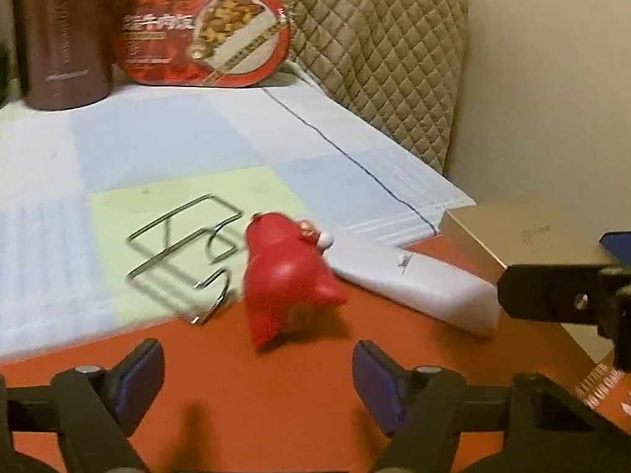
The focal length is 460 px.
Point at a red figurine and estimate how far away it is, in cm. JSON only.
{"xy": [285, 276], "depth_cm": 21.7}
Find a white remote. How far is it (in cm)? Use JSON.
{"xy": [421, 283], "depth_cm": 25.1}
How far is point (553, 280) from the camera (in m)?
0.126
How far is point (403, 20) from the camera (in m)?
0.666
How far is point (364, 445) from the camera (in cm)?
18.4
